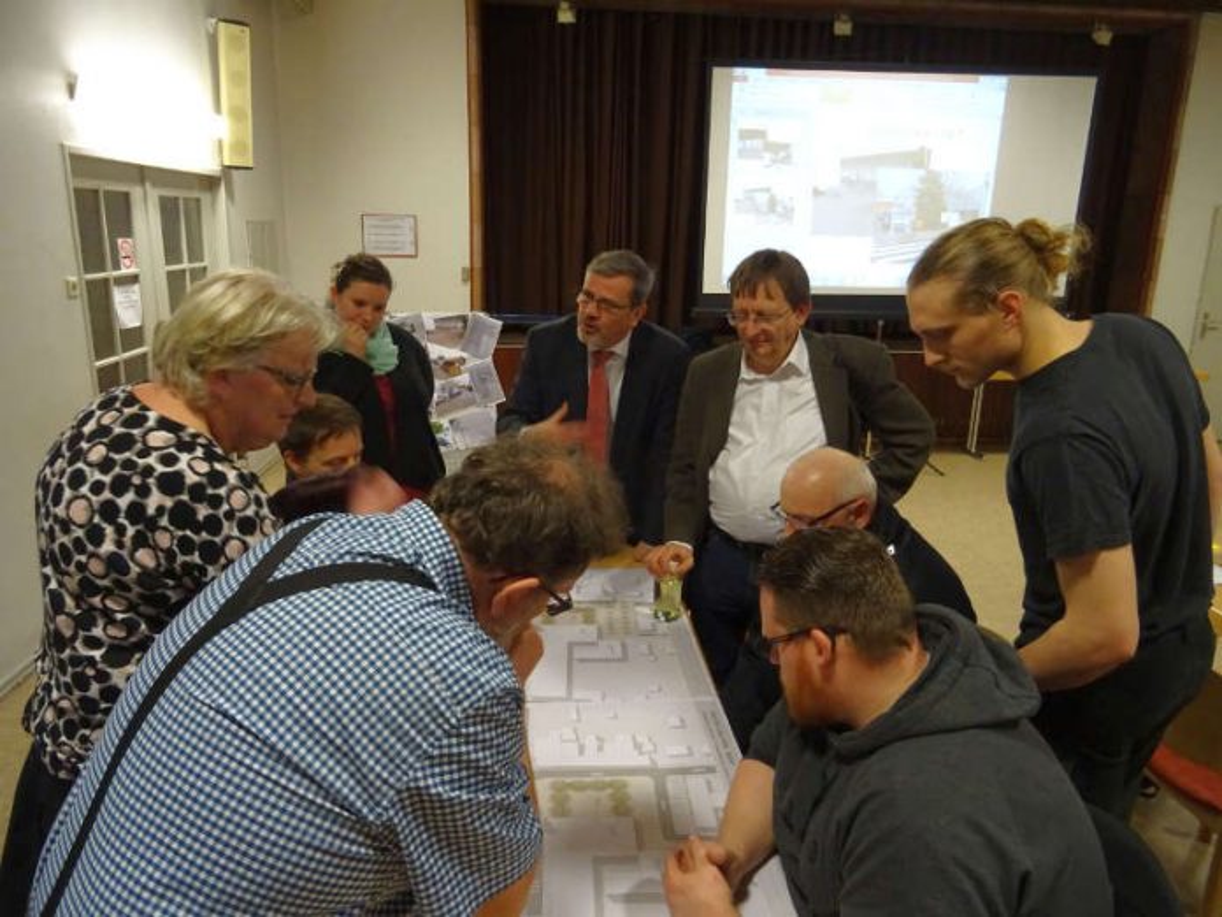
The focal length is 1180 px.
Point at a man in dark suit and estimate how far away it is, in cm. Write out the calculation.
Pixel: (764, 436)
Endpoints: (704, 654), (806, 274)
Size in pixels = √((806 − 704)² + (654 − 274)²) = 393 px
True size ≈ 93.5 cm
Distance from the camera = focal length × true size ÷ size in pixels = 1180 × 93.5 ÷ 393 = 280.7 cm
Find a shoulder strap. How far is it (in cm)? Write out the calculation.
Pixel: (208, 631)
Endpoints: (43, 916), (320, 519)
Size in pixels = √((320 − 43)² + (916 − 519)²) = 484 px
True size ≈ 58.6 cm
Distance from the camera = focal length × true size ÷ size in pixels = 1180 × 58.6 ÷ 484 = 142.9 cm
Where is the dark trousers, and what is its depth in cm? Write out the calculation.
Pixel: (1126, 715)
Endpoints: (1070, 777), (1208, 620)
Size in pixels = √((1208 − 1070)² + (777 − 620)²) = 209 px
True size ≈ 36.3 cm
Distance from the camera = focal length × true size ÷ size in pixels = 1180 × 36.3 ÷ 209 = 204.9 cm
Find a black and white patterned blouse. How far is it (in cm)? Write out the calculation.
Pixel: (123, 555)
Endpoints: (50, 770), (172, 422)
Size in pixels = √((172 − 50)² + (770 − 422)²) = 369 px
True size ≈ 55.8 cm
Distance from the camera = focal length × true size ÷ size in pixels = 1180 × 55.8 ÷ 369 = 178.4 cm
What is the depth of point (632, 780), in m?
1.916
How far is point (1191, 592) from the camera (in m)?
2.019
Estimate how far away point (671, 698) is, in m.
2.163
